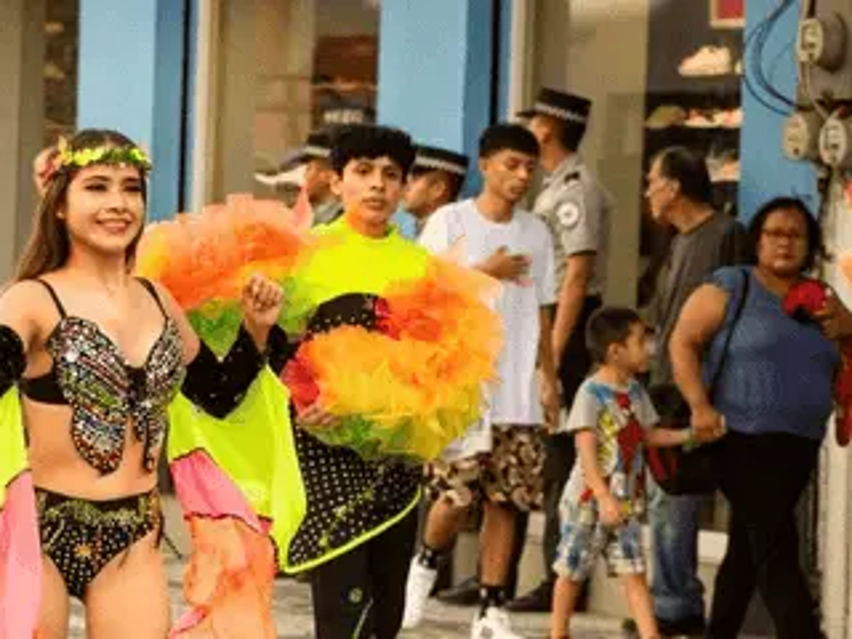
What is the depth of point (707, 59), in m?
16.188
